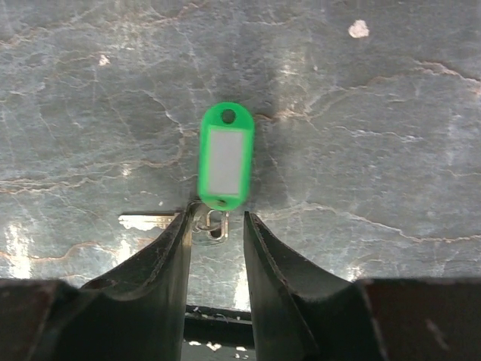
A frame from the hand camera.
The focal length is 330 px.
Prompt: A caption banner slides in from one edge of the photo. From which edge, top or bottom, must it come to cover the silvery key at (146, 221) before the green tag at (227, 156)?
Response: bottom

Prompt: Suppose the green tag at (227, 156) gets towed away from the silvery key at (146, 221). Which side of the green tag at (227, 156) is at the back, left or right?
Response: left

Prompt: Told to pick the object farther left in the photo, which should the robot choose: the silvery key at (146, 221) or the green tag at (227, 156)?
Response: the silvery key

